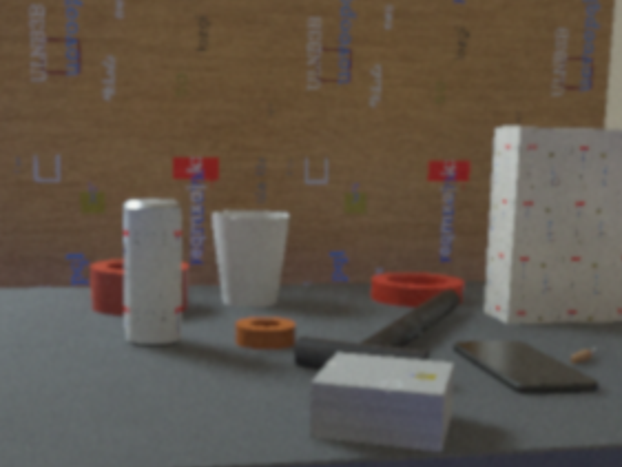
Is the cup at (251, 255) farther from the camera than the box at (381, 401), or is it the other way around? Answer: the cup
Could you estimate how far the can at (153, 273) is from the camera? Measure in m. No need to be exact. Answer: 0.77m
Out of the phone at (525, 368) and the surface at (306, 80), which one is the farther away? Answer: the surface at (306, 80)
Does the surface at (532, 268) fall at a range of less than 0.5m from the camera? Answer: no
does the surface at (368, 388) exceed 1m in distance from the camera Answer: no
Find the depth of the surface at (295, 49). Measure in m. No need to be exact. Answer: 1.28m
Depth order question: does the surface at (616, 266) come after the surface at (361, 136) going away from the camera? Answer: no
